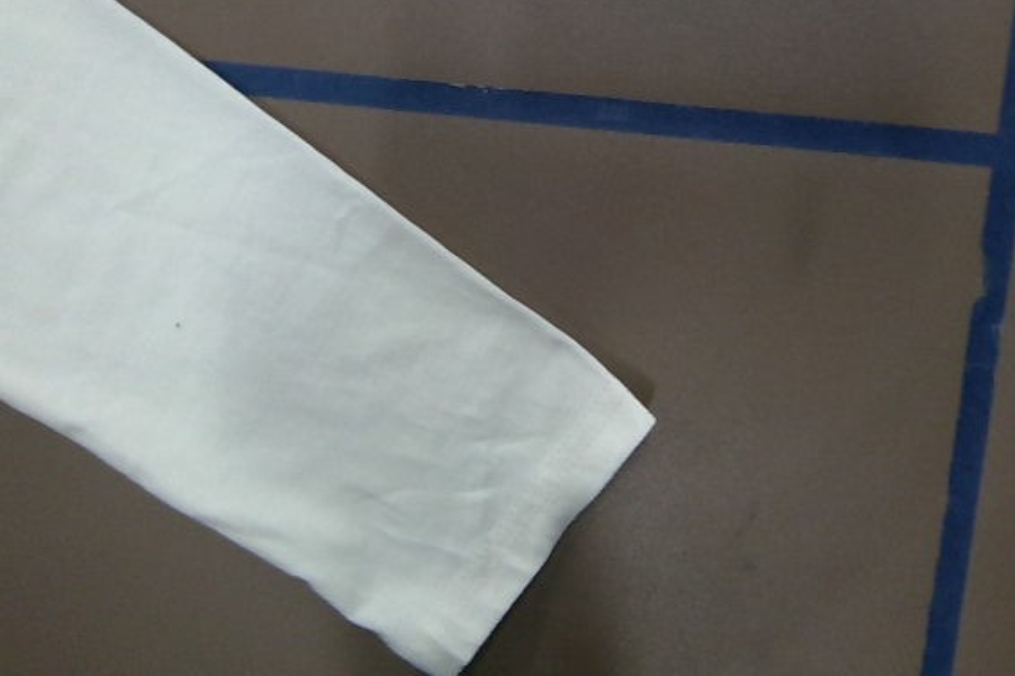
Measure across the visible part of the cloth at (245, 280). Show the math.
Actual size: about 12.5 cm
Opposite edges: (109, 464), (332, 165)
Size in the image = sqrt((332 - 109)^2 + (464 - 165)^2) = 373 px
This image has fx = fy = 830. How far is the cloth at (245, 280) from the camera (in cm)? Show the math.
Distance from the camera = focal length * actual size / size in the image = 830 * 12.5 / 373 = 27.8 cm
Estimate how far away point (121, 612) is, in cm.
28.7
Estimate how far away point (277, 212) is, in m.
0.263
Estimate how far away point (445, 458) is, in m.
0.264
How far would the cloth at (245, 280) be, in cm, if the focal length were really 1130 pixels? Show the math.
Distance from the camera = focal length * actual size / size in the image = 1130 * 12.5 / 373 = 37.9 cm
